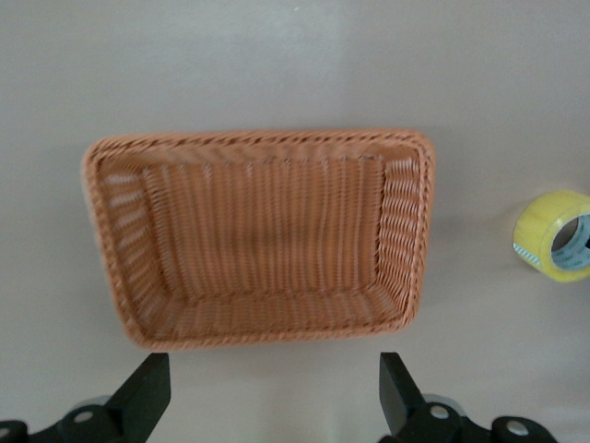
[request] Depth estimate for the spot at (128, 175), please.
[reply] Approximately 37.1 centimetres.
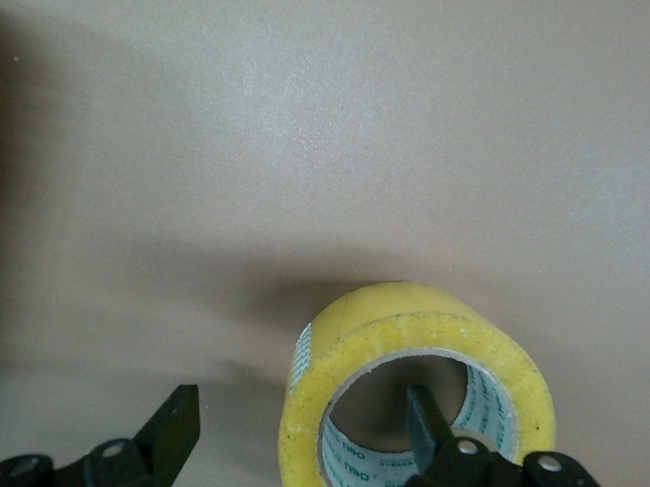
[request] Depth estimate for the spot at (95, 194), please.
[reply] Approximately 17.4 centimetres.
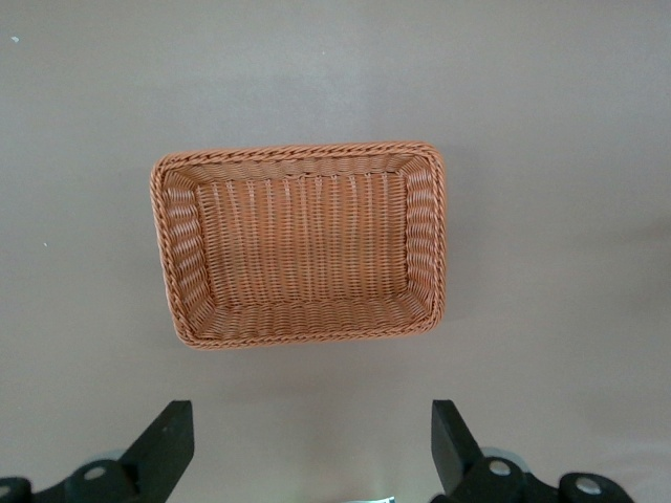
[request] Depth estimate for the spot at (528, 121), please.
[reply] Approximately 53.5 centimetres.
